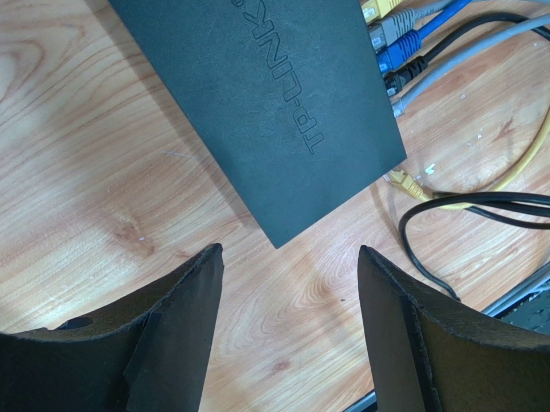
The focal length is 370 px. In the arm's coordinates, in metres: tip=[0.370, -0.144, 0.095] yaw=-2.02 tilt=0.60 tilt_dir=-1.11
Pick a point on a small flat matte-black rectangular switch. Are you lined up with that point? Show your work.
Small flat matte-black rectangular switch: pixel (264, 94)
Where the gripper would land if lowered vertically: (247, 203)
Offset right in the picture ≈ 0.010 m
Offset up in the picture ≈ 0.056 m
Picture right, in the arm's axes = (cos(yaw), sin(yaw)) = (cos(-2.02), sin(-2.02)) = (-0.434, -0.901)
Picture up, in the arm's axes = (-sin(yaw), cos(yaw)) = (0.901, -0.434)
Move = offset right * picture right + offset up * picture up = 0.010 * (-0.434, -0.901) + 0.056 * (0.901, -0.434) = (0.046, -0.033) m
Target = tip + move = (0.370, -0.144) + (0.046, -0.033) = (0.416, -0.177) m
Length of the move = sqrt(0.046^2 + (-0.033)^2) = 0.057 m
Lined up (within 0.02 m)? 0.057 >= 0.02, so no
